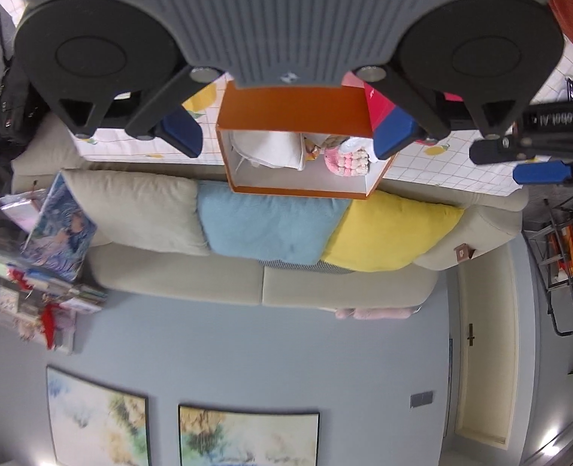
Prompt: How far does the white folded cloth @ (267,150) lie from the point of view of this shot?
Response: 475mm

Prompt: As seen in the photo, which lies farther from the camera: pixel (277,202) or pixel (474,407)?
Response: pixel (474,407)

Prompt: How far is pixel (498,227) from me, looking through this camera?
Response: 855mm

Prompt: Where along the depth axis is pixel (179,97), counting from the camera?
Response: 63mm

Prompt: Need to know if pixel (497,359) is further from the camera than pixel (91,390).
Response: yes

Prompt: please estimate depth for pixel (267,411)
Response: 1312mm

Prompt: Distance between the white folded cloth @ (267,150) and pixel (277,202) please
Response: 251mm

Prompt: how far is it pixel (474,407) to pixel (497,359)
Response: 618mm

